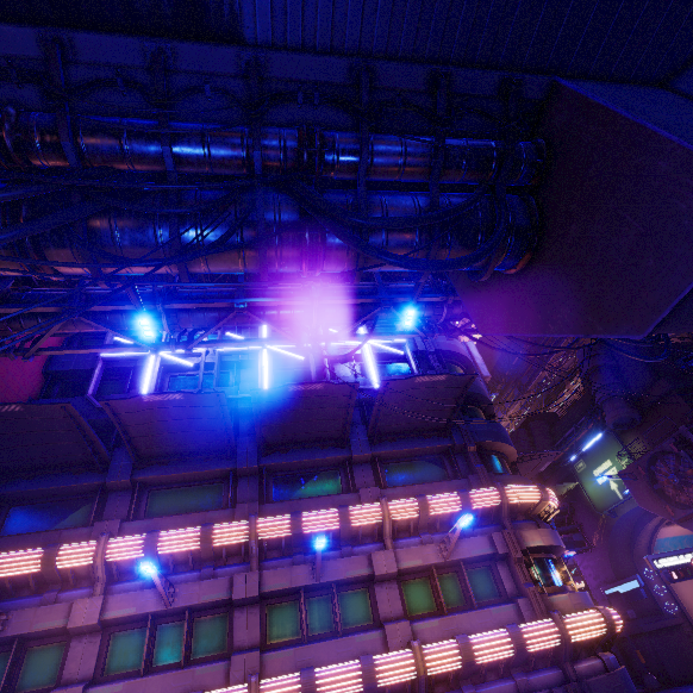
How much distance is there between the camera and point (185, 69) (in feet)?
21.5

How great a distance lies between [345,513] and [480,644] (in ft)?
19.5

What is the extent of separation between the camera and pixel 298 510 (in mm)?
15387

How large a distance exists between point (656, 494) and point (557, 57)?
30.8 meters

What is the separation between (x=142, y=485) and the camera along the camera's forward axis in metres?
15.8

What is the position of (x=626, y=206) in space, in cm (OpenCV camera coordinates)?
(463, -231, 623)

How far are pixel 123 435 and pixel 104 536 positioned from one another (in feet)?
11.4

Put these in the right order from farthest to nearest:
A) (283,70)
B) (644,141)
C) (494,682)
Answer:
(494,682) → (283,70) → (644,141)

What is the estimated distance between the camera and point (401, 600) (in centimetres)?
1412

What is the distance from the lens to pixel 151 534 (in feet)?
45.0

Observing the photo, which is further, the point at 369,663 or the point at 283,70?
the point at 369,663

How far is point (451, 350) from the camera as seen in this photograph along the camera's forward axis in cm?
2267

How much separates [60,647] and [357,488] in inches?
439

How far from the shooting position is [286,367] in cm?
2094

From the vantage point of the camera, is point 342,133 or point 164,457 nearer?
point 342,133

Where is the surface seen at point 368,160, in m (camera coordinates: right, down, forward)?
(0.42, -3.60, 7.31)

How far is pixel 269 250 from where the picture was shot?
24.4 feet

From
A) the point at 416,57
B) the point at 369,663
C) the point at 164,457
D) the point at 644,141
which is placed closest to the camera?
the point at 644,141

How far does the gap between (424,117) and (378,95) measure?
43.0 inches

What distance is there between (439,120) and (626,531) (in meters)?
46.8

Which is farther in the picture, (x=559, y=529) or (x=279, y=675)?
(x=559, y=529)

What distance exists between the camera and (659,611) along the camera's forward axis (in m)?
36.1

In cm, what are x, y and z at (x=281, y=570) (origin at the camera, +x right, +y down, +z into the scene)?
(-235, 811, 1389)
